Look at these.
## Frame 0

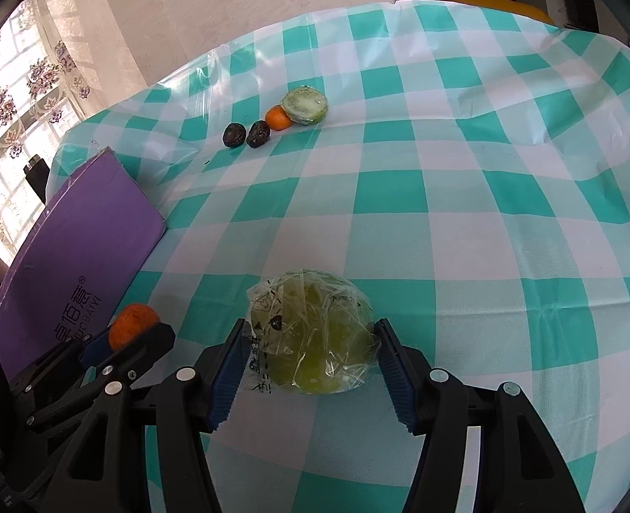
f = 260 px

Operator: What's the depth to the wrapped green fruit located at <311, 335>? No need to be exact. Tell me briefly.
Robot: That's 9 centimetres.
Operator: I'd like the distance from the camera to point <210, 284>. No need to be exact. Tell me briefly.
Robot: About 19 centimetres from the camera.
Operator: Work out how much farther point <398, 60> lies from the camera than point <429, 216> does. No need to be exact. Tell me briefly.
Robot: Roughly 11 centimetres farther from the camera.
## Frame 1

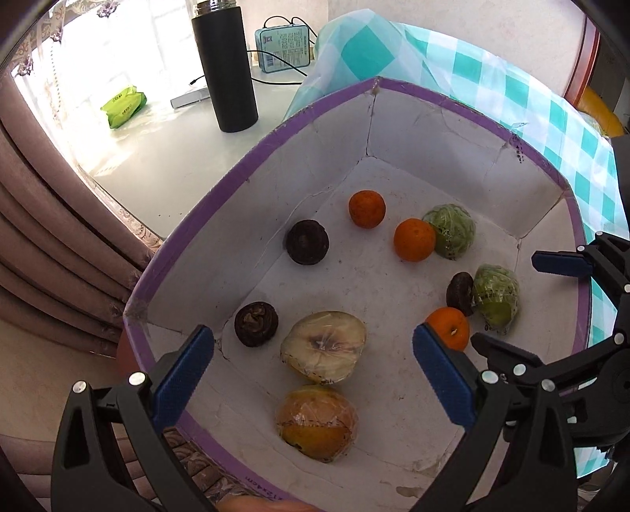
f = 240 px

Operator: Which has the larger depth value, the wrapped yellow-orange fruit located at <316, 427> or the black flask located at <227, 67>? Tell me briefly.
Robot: That would be the black flask.
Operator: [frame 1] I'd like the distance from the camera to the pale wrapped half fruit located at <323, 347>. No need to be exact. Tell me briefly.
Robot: The camera is 17 centimetres from the pale wrapped half fruit located at <323, 347>.
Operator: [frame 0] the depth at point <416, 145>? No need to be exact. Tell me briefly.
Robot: Point <416, 145> sits about 23 centimetres away.
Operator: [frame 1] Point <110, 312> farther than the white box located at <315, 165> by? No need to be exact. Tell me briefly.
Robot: 25 centimetres.
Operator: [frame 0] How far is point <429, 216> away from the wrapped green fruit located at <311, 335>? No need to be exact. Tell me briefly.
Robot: Best guess: 13 centimetres.
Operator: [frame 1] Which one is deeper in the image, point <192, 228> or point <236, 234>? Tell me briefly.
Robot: Point <236, 234>, it's more distant.
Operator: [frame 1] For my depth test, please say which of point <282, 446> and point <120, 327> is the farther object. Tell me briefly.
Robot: Point <120, 327> is further.
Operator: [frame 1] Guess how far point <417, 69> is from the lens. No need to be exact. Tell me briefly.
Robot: The camera is 23 centimetres from point <417, 69>.
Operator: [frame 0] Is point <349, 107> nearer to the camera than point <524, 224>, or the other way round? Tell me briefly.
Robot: Looks like point <524, 224>.
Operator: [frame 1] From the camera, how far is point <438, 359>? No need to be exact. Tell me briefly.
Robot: About 8 centimetres.
